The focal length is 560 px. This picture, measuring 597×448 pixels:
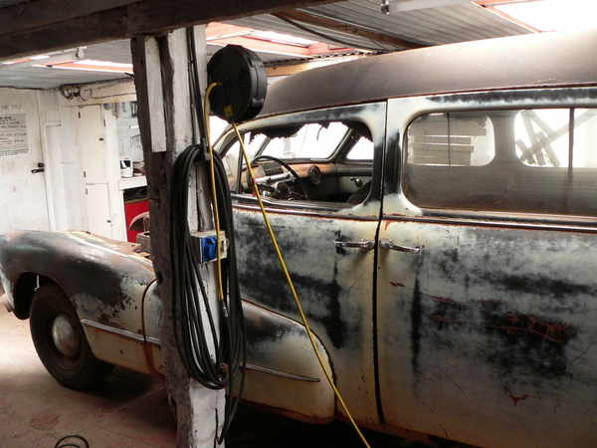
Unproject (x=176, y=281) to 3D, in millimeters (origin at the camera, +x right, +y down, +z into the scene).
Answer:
(-542, 254, 2496)

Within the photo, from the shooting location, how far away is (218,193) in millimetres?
2545

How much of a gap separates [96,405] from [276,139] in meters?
2.29

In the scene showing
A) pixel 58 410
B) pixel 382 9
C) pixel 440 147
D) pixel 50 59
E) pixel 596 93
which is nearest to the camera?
pixel 596 93

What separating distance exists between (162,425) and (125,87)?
5.44 m

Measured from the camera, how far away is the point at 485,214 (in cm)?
254

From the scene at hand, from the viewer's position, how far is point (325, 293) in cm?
290

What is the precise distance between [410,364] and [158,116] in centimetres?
163

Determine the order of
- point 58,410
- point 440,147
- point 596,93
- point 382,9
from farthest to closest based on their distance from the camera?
point 58,410 > point 382,9 > point 440,147 > point 596,93

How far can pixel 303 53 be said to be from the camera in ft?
19.9

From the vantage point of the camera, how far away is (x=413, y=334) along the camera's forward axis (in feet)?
8.68

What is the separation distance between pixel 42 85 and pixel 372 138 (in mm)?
6876

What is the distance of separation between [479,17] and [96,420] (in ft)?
13.5

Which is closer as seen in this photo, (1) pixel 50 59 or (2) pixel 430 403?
(2) pixel 430 403

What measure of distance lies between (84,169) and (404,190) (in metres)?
7.23

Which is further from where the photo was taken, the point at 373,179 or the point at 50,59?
the point at 50,59

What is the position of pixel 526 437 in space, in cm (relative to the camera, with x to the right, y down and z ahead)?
(101, 94, 248)

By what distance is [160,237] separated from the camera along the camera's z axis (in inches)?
104

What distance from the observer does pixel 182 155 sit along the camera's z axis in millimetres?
2408

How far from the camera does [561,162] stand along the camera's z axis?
2.51 m

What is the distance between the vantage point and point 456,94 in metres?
2.63

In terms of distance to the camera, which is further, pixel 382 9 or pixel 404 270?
pixel 382 9

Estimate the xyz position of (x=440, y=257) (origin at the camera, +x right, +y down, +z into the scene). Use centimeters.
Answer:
(64, 15, 255)
